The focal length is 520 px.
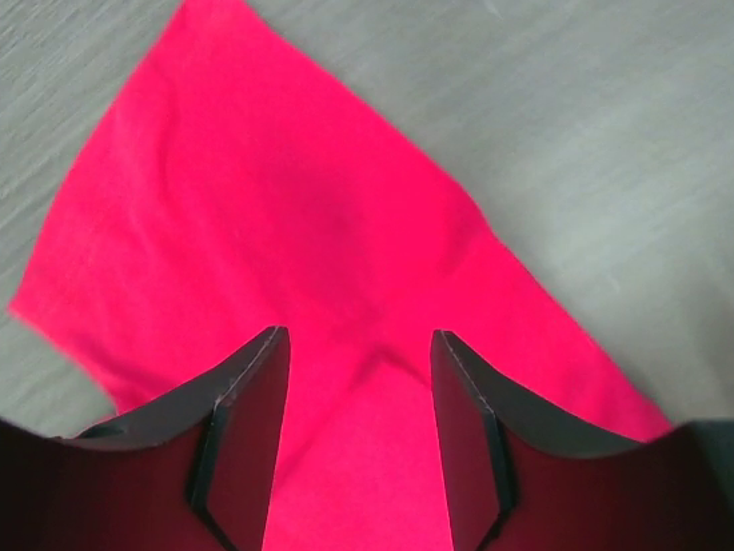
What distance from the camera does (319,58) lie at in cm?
23.5

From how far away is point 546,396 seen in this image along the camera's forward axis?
0.772 feet

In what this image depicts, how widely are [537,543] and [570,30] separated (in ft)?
0.715

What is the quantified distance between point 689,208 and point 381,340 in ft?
0.479

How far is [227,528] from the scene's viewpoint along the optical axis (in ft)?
0.279

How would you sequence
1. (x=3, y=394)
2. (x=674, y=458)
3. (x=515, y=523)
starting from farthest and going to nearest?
(x=3, y=394), (x=515, y=523), (x=674, y=458)

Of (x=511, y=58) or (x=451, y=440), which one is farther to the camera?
(x=511, y=58)

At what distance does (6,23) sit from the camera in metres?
0.253

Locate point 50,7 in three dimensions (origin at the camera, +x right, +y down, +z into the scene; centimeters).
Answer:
(-15.3, -12.9, 24.9)

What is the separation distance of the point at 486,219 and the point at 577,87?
0.067m

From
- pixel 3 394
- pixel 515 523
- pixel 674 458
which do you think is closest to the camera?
pixel 674 458

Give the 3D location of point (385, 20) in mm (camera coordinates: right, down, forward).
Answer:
(8, -112, 229)

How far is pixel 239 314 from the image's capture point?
0.254m

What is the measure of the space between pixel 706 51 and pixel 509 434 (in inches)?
8.56

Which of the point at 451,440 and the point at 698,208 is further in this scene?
the point at 698,208

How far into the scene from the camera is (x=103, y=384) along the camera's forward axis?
0.270 m

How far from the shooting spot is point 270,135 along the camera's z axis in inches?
9.46

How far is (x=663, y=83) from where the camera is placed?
217mm

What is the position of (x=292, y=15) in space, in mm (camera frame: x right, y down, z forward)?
(-33, -117, 234)

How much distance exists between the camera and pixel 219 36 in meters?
0.237

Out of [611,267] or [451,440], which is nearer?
[451,440]

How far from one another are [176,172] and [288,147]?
5.6cm

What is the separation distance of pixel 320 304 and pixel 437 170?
82mm
